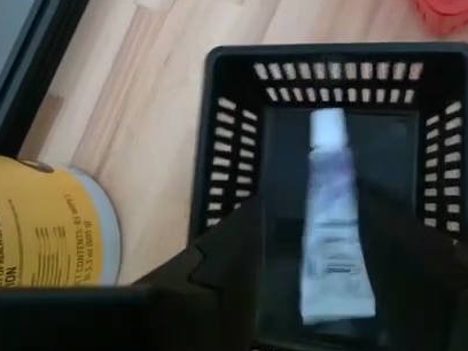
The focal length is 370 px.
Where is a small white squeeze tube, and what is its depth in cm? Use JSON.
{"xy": [329, 218], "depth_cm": 17.9}
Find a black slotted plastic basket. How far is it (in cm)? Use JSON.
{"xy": [337, 69], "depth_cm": 17.4}
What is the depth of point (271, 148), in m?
0.207
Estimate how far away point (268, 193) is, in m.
0.204
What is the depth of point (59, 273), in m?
0.175
